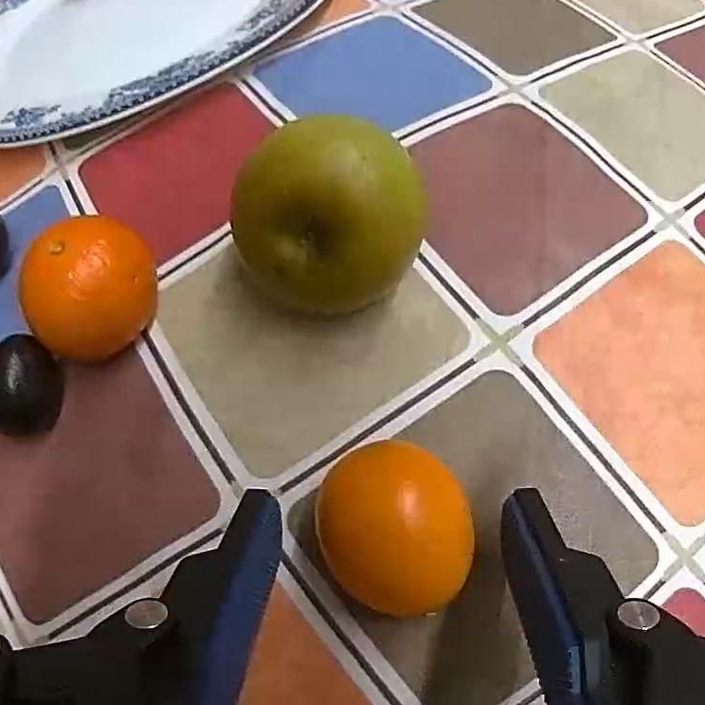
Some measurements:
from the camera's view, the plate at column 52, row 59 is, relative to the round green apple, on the left.
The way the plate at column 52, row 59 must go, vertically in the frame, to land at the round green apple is down.
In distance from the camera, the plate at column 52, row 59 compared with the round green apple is farther.
